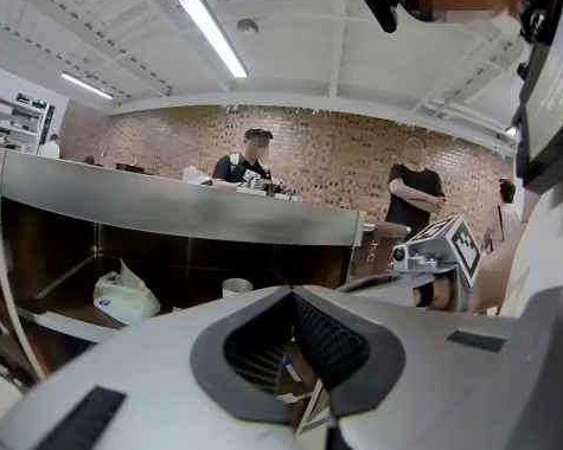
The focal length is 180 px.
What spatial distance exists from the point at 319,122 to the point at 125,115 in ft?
12.34

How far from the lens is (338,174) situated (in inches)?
84.30

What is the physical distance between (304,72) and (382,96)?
1140mm

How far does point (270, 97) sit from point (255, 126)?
469 mm

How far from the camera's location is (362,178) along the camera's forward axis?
6.896ft

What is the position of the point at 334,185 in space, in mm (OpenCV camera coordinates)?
(676, -493, 2165)

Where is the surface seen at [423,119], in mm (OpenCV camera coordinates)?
(1959, -1380, 1780)

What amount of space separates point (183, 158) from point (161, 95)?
4.607ft

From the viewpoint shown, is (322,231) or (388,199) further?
(388,199)

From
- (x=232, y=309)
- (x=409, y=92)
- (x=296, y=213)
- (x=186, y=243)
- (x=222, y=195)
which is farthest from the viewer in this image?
(x=409, y=92)

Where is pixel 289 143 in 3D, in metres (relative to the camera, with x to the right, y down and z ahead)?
(0.110, -1.058, 2.176)

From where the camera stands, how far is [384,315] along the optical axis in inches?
2.86

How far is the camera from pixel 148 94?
91.67 inches

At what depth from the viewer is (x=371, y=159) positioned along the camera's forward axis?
6.731ft

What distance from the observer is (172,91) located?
7.707 feet

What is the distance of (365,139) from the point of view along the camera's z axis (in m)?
2.03

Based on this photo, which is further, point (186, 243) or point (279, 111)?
point (279, 111)

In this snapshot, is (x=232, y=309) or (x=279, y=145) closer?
(x=232, y=309)

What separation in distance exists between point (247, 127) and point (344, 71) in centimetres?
147.4

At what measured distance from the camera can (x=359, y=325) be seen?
69 millimetres

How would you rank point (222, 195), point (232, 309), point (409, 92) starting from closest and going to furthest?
point (232, 309) → point (222, 195) → point (409, 92)

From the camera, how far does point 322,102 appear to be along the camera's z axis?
6.572 ft

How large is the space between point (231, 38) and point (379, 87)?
1943 mm
